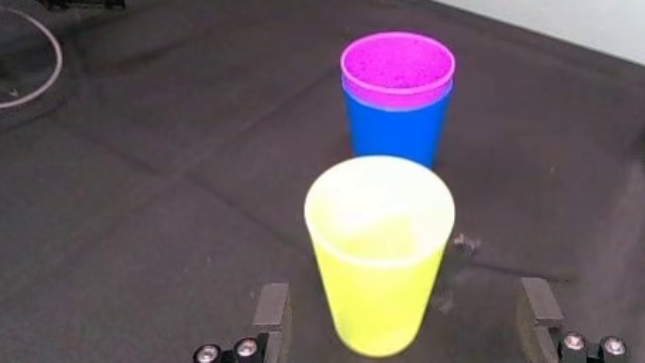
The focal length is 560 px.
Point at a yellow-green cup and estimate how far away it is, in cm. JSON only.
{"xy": [380, 249], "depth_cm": 28.8}
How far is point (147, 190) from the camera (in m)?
0.363
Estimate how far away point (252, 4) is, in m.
0.586
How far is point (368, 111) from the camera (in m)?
0.303
